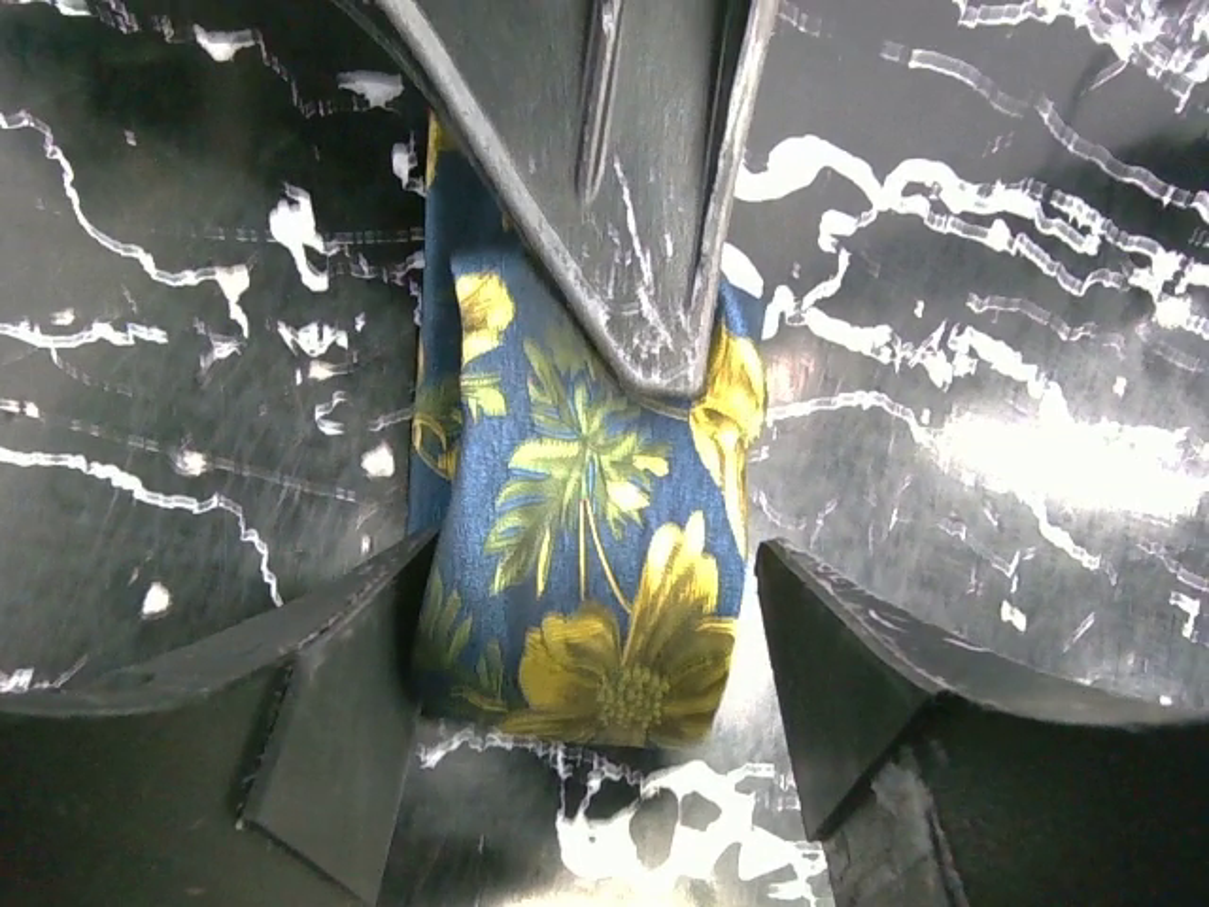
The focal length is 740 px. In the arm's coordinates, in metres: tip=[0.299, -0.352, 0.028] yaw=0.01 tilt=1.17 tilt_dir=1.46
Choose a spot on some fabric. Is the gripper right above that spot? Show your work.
Fabric: at (586, 501)
Where the gripper would land: (597, 555)
Gap right in the image ≈ -0.013 m
Gap up in the image ≈ 0.002 m
Image right, in the arm's axes = (cos(yaw), sin(yaw)) = (cos(0.01), sin(0.01)) = (1.000, 0.010)
Image up, in the arm's axes = (-sin(yaw), cos(yaw)) = (-0.010, 1.000)
Move = gap right × image right + gap up × image up = -0.013 × (1.000, 0.010) + 0.002 × (-0.010, 1.000) = (-0.013, 0.002) m
Goal = tip + move = (0.299, -0.352) + (-0.013, 0.002) = (0.286, -0.350) m
Length of the move = √((-0.013)² + 0.002²) = 0.013 m
Lined up (within 0.02 m)? 0.013 < 0.02, so yes
